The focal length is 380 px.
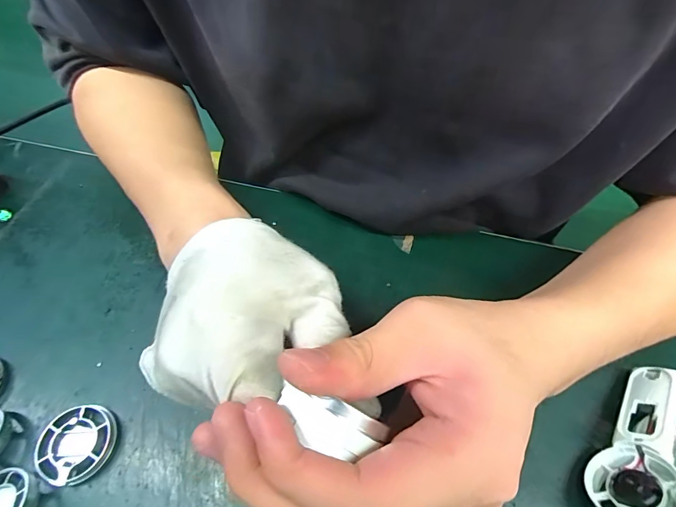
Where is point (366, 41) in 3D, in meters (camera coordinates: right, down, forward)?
(0.015, -0.111, 0.201)

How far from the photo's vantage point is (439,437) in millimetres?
113

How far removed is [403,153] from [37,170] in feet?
1.03

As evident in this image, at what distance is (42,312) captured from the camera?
0.25 meters

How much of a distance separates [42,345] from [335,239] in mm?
202

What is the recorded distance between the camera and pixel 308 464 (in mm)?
106

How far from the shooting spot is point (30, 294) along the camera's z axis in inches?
10.21

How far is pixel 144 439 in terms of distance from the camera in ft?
0.69

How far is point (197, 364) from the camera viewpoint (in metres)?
0.14

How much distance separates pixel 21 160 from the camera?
33.5 cm

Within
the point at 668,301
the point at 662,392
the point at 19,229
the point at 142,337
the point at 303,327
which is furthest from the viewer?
the point at 19,229

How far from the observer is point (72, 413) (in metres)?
0.21

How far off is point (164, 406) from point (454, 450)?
177 millimetres

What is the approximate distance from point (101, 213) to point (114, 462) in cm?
18.7

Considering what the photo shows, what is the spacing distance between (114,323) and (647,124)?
32.7 centimetres

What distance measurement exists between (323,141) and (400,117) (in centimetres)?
5.6

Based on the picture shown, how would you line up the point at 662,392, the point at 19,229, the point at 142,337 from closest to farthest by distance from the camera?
the point at 662,392 < the point at 142,337 < the point at 19,229

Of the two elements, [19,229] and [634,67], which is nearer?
[634,67]

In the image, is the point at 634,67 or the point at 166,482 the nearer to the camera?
the point at 634,67

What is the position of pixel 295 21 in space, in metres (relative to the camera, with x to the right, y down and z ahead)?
(-0.022, -0.120, 0.196)

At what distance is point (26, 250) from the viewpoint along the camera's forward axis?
27.8 cm

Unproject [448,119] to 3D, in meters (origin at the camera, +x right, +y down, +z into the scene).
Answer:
(0.064, -0.077, 0.220)

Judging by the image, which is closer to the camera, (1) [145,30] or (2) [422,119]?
(2) [422,119]
